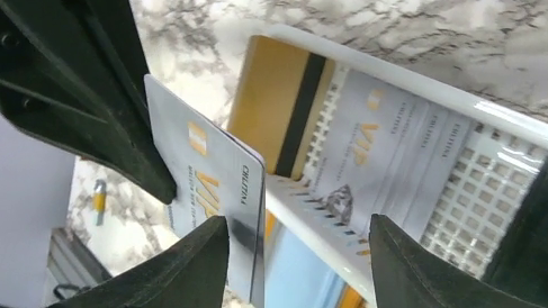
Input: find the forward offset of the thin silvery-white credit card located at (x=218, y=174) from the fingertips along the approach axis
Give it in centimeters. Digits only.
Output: 0.7
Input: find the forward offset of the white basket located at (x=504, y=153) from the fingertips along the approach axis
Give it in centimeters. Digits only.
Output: 5.9
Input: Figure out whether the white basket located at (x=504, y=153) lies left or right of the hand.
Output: right
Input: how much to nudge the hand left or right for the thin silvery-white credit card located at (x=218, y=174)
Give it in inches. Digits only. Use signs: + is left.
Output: +1.0
